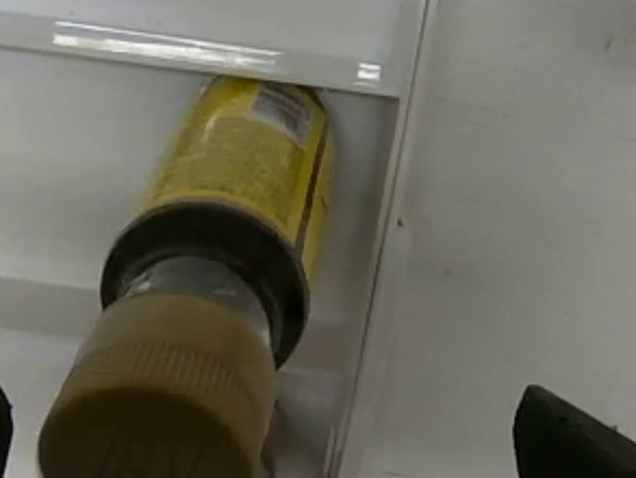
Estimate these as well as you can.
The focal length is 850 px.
The depth of pixel x=179, y=172 is 16.0 cm.
The scene depth at pixel x=116, y=46 is 23.5 cm.
The distance from the camera to pixel x=270, y=200 is 15.1 cm.
Looking through the camera, pixel x=500, y=383 is about 28.4 cm away.
From the viewpoint of this photo, pixel x=359, y=287 is 26.3 cm away.
The distance between the lens and pixel x=109, y=27 is 23.3 cm.
The real-world distance between pixel x=500, y=383 and pixel x=179, y=172 is approximately 16.3 cm.
By my estimate, pixel x=591, y=116 is 24.9 cm from the camera.
